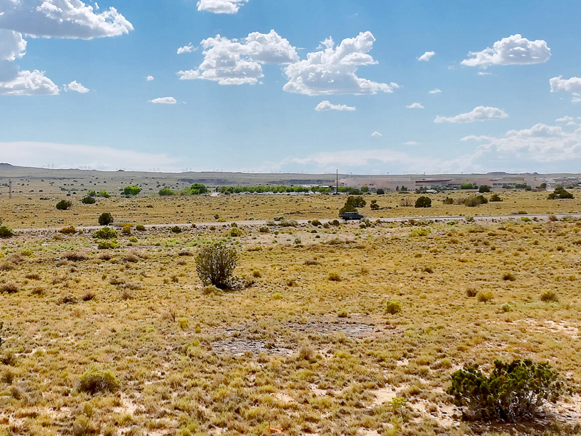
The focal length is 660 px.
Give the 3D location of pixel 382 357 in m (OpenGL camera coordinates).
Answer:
(2.09, -3.50, -17.75)

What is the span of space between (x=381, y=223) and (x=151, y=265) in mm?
29529

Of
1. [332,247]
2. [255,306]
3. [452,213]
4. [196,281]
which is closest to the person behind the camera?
[255,306]

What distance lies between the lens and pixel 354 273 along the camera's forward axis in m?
33.1

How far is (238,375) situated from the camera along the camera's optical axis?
51.4ft

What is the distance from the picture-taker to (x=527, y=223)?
57228 mm

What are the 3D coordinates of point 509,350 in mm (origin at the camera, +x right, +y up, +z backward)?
(5305, -3396, -19033)

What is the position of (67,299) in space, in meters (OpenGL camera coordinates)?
(-8.69, -3.24, -24.52)

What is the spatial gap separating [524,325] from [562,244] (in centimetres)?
2377

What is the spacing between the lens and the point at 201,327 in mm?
20354

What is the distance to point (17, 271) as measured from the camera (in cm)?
3103

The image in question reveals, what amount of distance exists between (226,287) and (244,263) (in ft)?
25.7

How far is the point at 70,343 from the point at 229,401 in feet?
21.1

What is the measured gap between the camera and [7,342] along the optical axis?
695 inches

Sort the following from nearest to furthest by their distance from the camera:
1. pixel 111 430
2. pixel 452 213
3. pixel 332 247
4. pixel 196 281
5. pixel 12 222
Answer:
pixel 111 430, pixel 196 281, pixel 332 247, pixel 12 222, pixel 452 213

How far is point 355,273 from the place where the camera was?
33.2m

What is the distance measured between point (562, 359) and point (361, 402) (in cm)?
643

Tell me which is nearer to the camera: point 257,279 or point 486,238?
point 257,279

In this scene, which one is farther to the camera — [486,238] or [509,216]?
[509,216]

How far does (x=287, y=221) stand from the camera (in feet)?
205

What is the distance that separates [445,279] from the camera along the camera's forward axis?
32.2 metres

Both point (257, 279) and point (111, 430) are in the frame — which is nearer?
point (111, 430)

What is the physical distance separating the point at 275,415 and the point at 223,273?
16199mm
